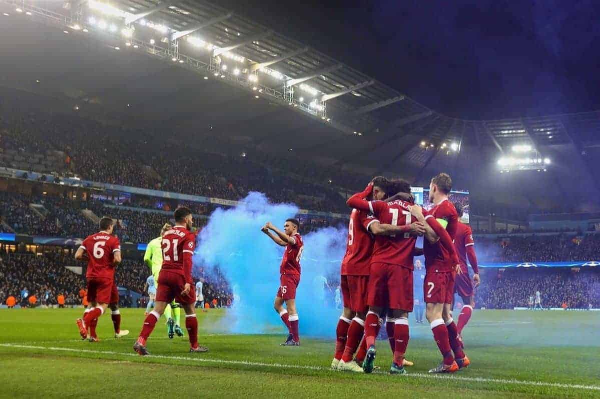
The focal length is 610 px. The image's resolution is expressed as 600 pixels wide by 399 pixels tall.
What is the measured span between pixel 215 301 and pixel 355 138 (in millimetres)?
24434

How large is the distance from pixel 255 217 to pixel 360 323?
14096 mm

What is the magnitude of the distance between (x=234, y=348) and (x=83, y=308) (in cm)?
2858

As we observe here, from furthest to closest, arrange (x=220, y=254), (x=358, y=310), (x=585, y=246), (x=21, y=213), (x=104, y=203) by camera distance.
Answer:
(x=585, y=246) → (x=104, y=203) → (x=21, y=213) → (x=220, y=254) → (x=358, y=310)

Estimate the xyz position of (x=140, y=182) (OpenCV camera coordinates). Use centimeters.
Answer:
(-1313, -138, 5022)

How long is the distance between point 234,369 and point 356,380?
180 centimetres

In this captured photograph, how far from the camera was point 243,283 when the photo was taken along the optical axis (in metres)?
19.5

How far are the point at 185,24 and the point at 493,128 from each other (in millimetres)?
35405

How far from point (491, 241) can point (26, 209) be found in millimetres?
47336

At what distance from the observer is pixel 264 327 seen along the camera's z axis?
58.7ft

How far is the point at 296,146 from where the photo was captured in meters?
61.8

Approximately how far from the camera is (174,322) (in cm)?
1370

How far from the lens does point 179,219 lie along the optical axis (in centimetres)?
1004

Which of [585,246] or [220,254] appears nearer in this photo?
[220,254]

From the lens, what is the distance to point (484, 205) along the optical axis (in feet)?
243

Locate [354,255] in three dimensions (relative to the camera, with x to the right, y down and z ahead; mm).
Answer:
(737, 761, 8305)

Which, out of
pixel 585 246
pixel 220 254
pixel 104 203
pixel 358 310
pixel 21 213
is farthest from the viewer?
pixel 585 246

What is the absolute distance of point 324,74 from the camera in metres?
48.0

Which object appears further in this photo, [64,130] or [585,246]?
[585,246]

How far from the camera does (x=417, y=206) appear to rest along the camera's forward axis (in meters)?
7.75

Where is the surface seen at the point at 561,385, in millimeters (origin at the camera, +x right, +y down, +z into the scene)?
(2956, 2109, 6887)

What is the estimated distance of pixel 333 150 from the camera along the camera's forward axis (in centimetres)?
6406

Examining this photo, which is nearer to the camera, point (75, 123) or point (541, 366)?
point (541, 366)
